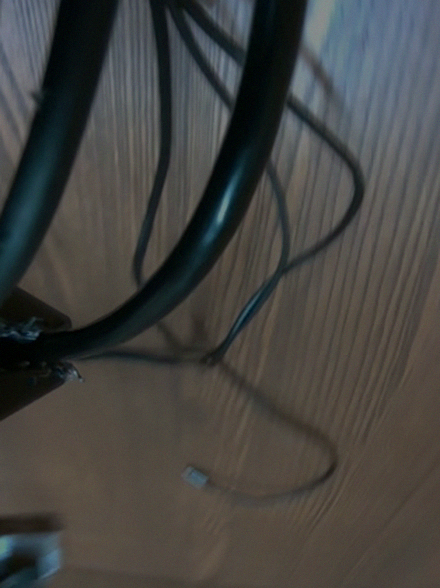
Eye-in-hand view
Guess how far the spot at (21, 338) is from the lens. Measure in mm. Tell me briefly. I'd estimate 78 mm.
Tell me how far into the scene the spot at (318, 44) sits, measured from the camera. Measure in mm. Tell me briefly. Roughly 248 mm from the viewpoint.
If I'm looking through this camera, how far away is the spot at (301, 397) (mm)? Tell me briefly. The spot at (301, 397) sits about 420 mm away.
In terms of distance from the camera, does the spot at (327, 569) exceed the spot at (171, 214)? Yes
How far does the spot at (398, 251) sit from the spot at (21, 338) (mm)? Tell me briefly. Approximately 287 mm.
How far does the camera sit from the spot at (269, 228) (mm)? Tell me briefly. 314 mm or so.
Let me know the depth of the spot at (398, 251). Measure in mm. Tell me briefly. I'd estimate 316 mm.
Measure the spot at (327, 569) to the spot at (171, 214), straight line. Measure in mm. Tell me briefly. It's about 646 mm.
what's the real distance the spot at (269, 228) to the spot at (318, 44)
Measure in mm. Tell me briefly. Roughly 106 mm in a straight line.
